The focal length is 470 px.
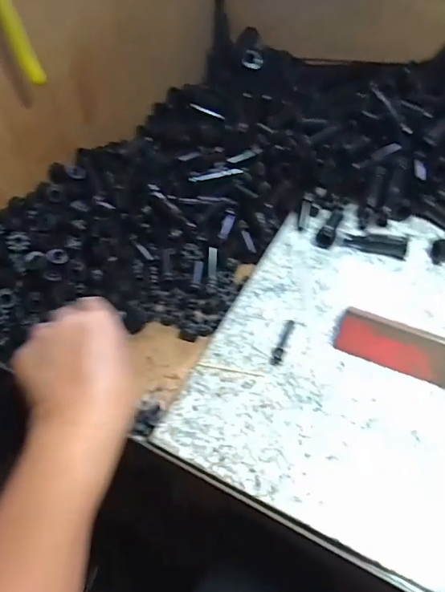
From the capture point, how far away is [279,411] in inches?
15.03

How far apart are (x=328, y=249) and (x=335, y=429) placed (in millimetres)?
197

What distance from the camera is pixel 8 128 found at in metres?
0.46

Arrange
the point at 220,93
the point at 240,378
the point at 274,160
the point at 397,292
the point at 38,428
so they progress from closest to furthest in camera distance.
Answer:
the point at 38,428
the point at 240,378
the point at 397,292
the point at 274,160
the point at 220,93

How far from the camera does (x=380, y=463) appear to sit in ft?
1.16

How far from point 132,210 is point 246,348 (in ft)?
0.66

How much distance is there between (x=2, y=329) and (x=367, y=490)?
1.141 feet

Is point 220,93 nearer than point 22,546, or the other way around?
point 22,546

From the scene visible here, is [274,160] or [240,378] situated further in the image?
[274,160]

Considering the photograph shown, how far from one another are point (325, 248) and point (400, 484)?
239 mm

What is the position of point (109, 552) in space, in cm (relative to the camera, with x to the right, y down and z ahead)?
(-21.4, 48.8, 89.2)

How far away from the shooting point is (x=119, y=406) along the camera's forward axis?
0.31 m

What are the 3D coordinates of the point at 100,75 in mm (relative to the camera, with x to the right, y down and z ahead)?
(-139, -251, 534)

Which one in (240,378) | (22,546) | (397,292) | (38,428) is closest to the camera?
(22,546)

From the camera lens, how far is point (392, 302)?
0.45m

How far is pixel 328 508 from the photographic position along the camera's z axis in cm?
33.7

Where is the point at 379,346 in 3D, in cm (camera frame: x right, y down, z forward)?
(13.6, 4.4, 40.8)

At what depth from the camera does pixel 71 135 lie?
0.53 metres

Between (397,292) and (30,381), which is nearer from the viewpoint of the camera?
(30,381)

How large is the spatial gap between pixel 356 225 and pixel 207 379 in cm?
24.3

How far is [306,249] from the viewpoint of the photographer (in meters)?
0.49

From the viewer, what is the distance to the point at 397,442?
1.188 ft

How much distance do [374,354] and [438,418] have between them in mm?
71
